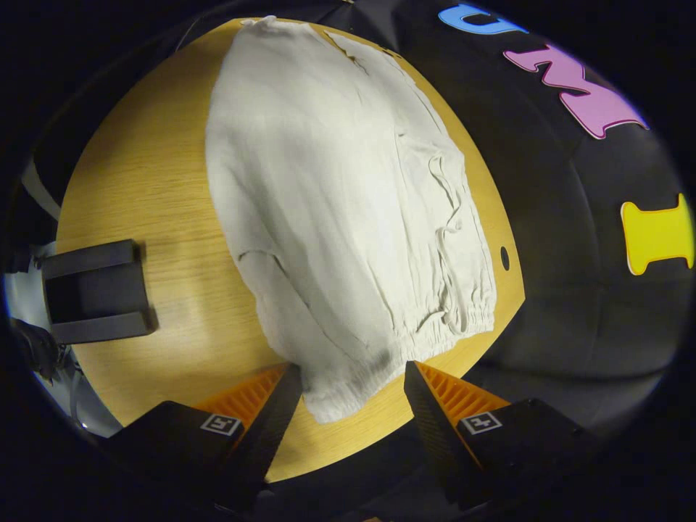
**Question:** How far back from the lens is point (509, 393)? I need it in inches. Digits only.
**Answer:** 14.3

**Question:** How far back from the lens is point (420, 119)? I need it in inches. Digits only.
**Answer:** 11.5

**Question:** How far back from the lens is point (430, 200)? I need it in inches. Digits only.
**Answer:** 10.0

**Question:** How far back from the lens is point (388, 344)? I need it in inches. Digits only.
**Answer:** 6.4

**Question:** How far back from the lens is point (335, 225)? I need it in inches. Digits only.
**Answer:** 6.3

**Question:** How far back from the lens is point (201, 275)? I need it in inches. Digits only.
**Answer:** 4.2

